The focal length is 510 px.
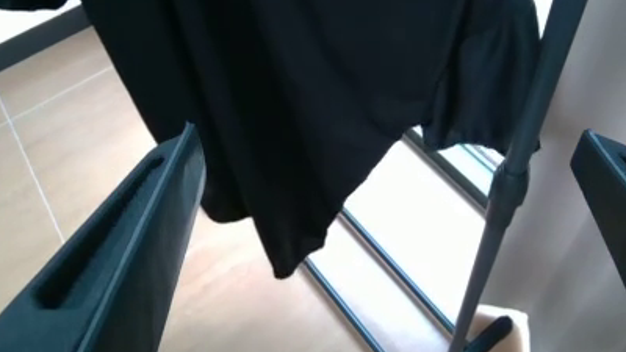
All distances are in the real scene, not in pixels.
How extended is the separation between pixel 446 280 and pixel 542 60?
37.24 inches

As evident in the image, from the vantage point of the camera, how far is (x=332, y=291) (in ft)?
3.905

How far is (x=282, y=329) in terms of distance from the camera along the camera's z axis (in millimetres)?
1164

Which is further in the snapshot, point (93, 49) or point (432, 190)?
point (93, 49)

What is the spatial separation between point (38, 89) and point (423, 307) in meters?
1.398

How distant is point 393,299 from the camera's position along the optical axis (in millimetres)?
1187

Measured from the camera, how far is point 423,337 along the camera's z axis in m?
1.129

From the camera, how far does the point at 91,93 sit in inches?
65.24

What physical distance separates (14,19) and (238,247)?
116.0cm

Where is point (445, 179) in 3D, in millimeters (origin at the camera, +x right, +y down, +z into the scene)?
(363, 9, 1350)

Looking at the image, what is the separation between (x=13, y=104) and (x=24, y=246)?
55.6 cm

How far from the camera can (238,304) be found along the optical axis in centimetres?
120.8

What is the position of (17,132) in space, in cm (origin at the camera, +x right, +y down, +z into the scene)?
(-89.9, -13.4, 160.0)

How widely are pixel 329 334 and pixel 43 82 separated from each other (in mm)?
1277

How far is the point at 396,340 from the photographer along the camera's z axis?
1.133 m

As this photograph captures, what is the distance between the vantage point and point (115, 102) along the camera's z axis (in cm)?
162.3

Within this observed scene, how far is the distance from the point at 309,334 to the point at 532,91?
929 mm

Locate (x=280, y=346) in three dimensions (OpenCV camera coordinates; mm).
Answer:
(-70, 386, 1144)

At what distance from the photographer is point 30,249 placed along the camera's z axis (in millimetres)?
1357
